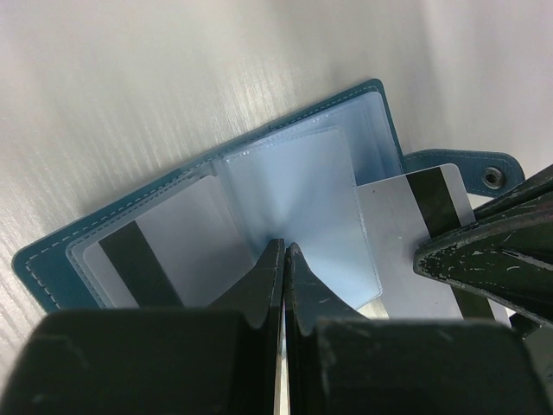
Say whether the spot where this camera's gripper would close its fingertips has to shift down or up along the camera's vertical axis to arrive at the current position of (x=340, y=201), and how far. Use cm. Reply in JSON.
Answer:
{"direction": "up", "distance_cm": 2.2}

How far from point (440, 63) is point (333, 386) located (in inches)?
7.15

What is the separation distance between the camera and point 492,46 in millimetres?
179

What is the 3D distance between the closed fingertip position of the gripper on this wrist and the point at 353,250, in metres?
0.035

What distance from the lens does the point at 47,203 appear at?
11.9 cm

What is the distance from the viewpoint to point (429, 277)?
146 mm

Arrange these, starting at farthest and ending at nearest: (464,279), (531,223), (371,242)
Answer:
1. (371,242)
2. (464,279)
3. (531,223)

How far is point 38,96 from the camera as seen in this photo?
0.112 m

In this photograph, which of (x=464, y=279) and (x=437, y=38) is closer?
(x=464, y=279)

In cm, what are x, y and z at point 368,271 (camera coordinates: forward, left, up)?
(16.4, -4.3, -3.1)

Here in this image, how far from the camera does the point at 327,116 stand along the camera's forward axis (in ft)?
0.484

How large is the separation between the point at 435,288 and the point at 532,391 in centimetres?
13.5

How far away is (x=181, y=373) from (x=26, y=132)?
4.70 inches

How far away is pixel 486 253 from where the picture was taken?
0.414 ft

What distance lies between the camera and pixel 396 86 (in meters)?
0.162

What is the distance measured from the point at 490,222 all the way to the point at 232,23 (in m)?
0.122

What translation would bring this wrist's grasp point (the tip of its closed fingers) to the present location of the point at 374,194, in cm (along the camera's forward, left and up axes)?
(0.2, -4.1, 2.5)

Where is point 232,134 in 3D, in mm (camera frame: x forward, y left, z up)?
(138, 20, 30)

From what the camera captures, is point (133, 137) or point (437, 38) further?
point (437, 38)

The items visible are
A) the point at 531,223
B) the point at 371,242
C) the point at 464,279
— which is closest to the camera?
the point at 531,223

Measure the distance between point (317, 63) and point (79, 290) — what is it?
0.427ft

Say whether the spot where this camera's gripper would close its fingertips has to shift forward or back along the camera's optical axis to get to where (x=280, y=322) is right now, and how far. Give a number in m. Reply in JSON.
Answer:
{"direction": "back", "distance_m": 0.063}

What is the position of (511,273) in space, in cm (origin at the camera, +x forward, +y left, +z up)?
(12.5, -8.6, -2.5)

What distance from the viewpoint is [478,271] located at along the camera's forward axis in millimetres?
132

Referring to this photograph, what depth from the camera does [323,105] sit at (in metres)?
0.149

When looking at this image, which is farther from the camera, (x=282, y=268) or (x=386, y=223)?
(x=386, y=223)

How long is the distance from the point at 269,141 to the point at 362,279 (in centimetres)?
8.1
